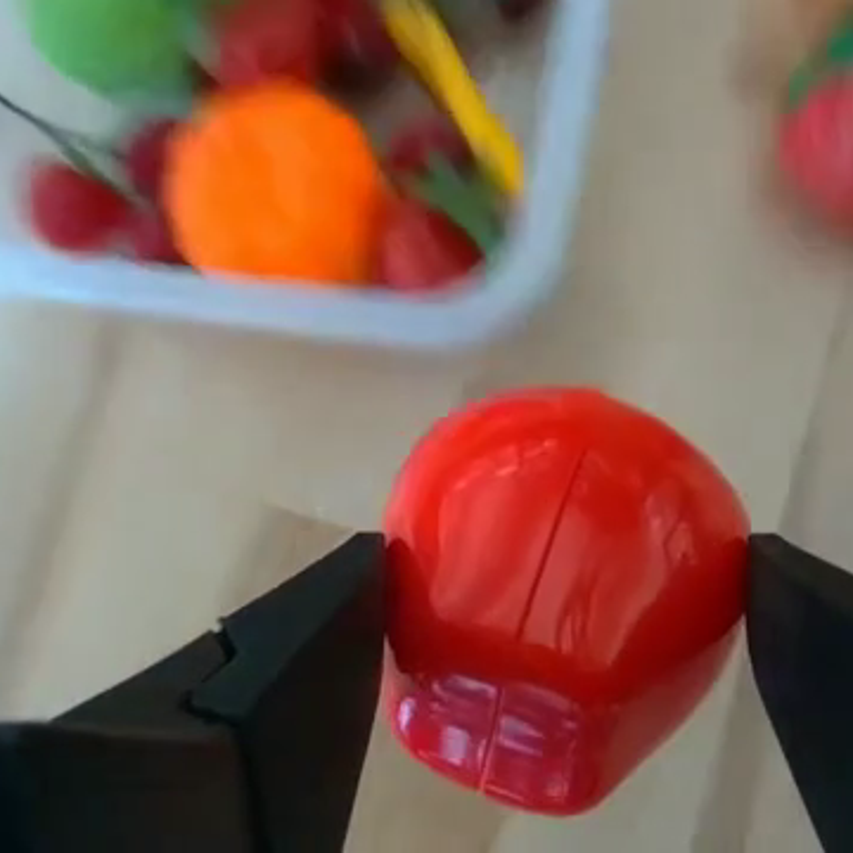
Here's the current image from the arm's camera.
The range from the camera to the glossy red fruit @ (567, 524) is 9.7 cm.
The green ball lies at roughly 18.2 cm from the camera.
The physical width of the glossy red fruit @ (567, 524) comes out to 5.0 cm.
